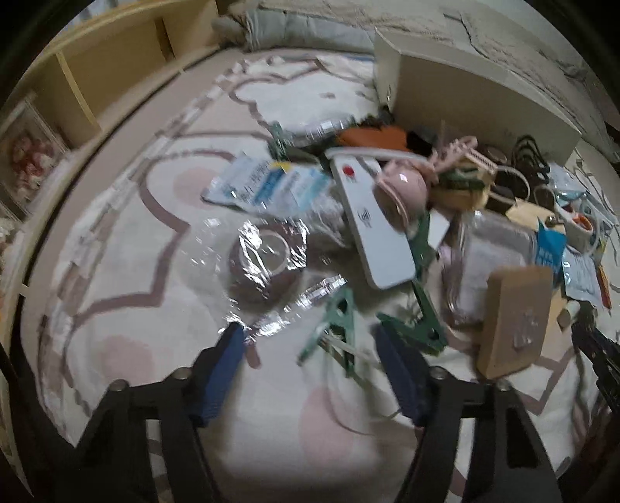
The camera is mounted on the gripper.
Question: Checking: how far is the surface at column 500, row 321 from my camera right now? (in centimeters)
Answer: 10.6

Question: Is the surface at column 498, row 207 nearer than 7 cm to the camera or not?
Answer: no

Question: Is the surface at column 453, row 429 or is the surface at column 168, row 263 the farther one from the camera?
Answer: surface at column 168, row 263

Question: Answer this for the image: the surface at column 293, row 86 closer to the camera than the surface at column 401, row 110?
Answer: no

Question: How much is the distance from the surface at column 310, row 283 to the surface at column 293, row 86? (in centimeters)
Answer: 36.5

Question: Tell me how far it is between the surface at column 453, row 429 and the surface at column 401, row 110. (in centimeters)
Answer: 27.9

Question: Distance between the surface at column 168, row 263 and the surface at column 498, row 207 please
(in centimeters)
Answer: 27.0

Question: From where this photo was taken, how far away is the surface at column 310, row 283? (in centimeters)
Answer: 15.4

